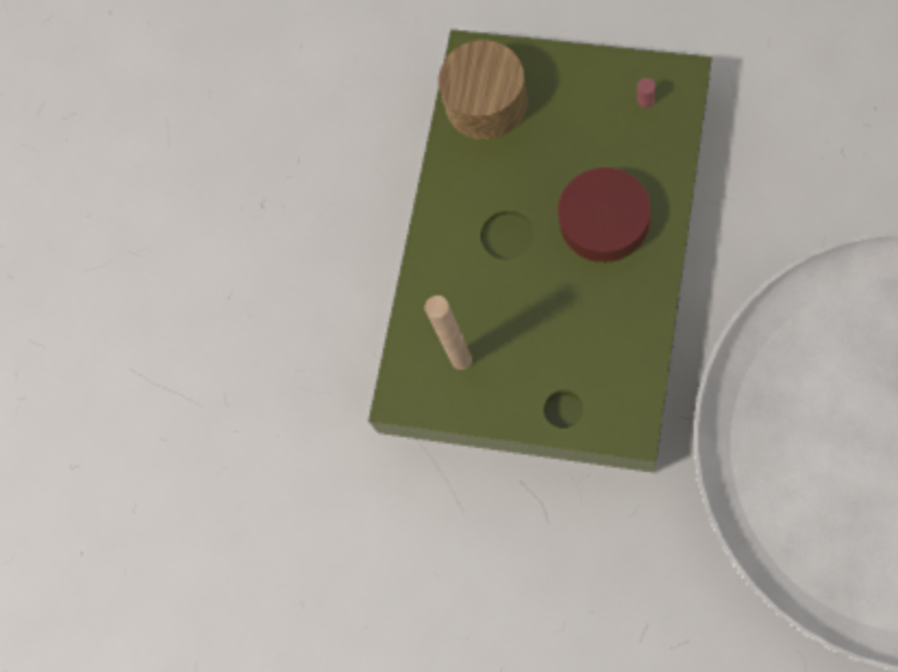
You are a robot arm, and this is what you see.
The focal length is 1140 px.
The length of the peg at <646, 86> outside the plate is 0.5 inches.
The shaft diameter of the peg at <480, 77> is 1.5 inches.
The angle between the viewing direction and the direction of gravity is 21°.
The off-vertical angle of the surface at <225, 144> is 90°.
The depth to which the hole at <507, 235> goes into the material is 0.2 inches.
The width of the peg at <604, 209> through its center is 1.6 inches.
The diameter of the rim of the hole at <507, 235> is 1.0 inches.
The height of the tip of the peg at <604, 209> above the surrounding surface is 0.5 inches.
